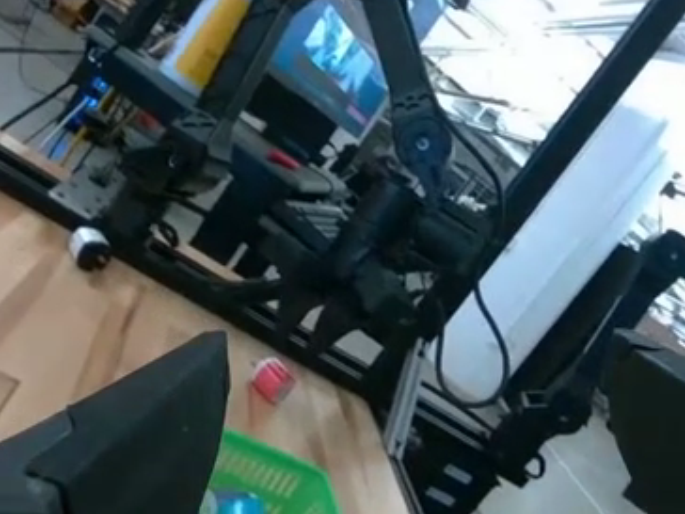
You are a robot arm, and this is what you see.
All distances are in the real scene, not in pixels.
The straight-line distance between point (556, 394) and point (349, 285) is 15.4 inches.
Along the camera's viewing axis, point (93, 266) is 23.7 inches out.
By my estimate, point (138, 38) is 42.1 inches from the camera.
